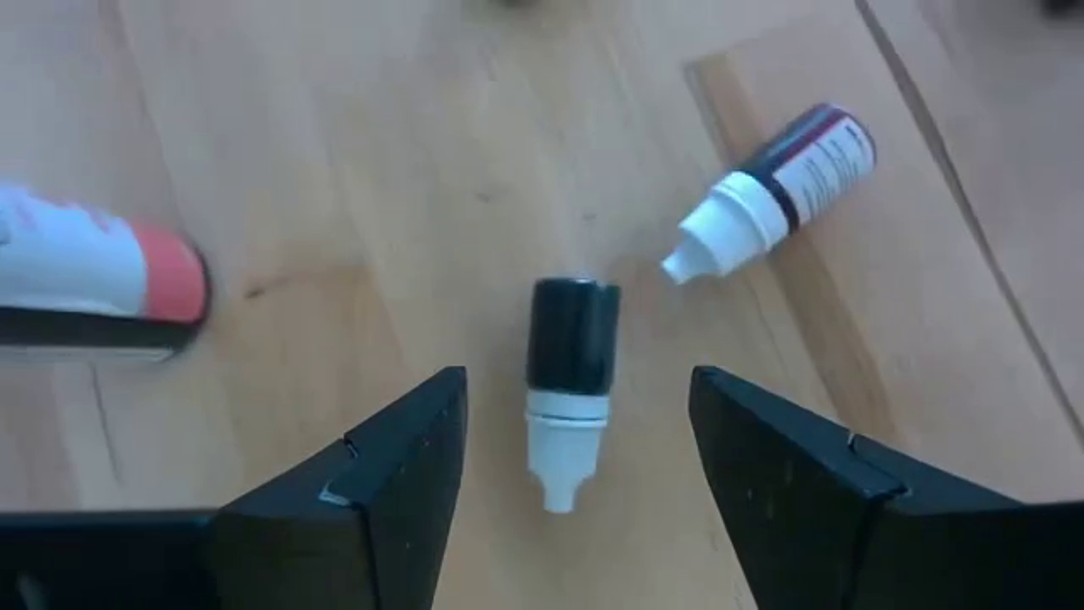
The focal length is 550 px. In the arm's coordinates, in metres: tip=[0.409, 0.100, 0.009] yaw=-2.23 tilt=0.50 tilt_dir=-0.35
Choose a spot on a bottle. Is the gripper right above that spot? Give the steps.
Bottle: pixel (818, 158)
Going straight down, the gripper lands at: (594, 398)
Error right in the picture ~ 0.044 m
Error up in the picture ~ 0.046 m
Picture right, in the arm's axes = (cos(yaw), sin(yaw)) = (cos(-2.23), sin(-2.23)) = (-0.612, -0.790)
Picture up, in the arm's axes = (-sin(yaw), cos(yaw)) = (0.790, -0.612)
Move = error right * picture right + error up * picture up = 0.044 * (-0.612, -0.790) + 0.046 * (0.790, -0.612) = (0.009, -0.063) m
Target = tip + move = (0.409, 0.100) + (0.009, -0.063) = (0.418, 0.037) m
Length of the move = sqrt(0.009**2 + (-0.063)**2) = 0.064 m
Lined up (within 0.02 m)? 0.064 >= 0.02, so no
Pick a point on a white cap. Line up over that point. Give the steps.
White cap: pixel (735, 226)
Going straight down, the gripper lands at: (594, 398)
Error right in the picture ~ 0.028 m
Error up in the picture ~ 0.033 m
Picture right, in the arm's axes = (cos(yaw), sin(yaw)) = (cos(-2.23), sin(-2.23)) = (-0.612, -0.790)
Picture up, in the arm's axes = (-sin(yaw), cos(yaw)) = (0.790, -0.612)
Move = error right * picture right + error up * picture up = 0.028 * (-0.612, -0.790) + 0.033 * (0.790, -0.612) = (0.009, -0.042) m
Target = tip + move = (0.409, 0.100) + (0.009, -0.042) = (0.418, 0.058) m
Length of the move = sqrt(0.009**2 + (-0.042)**2) = 0.043 m
Lined up before the move (within 0.02 m)? 0.043 >= 0.02, so no
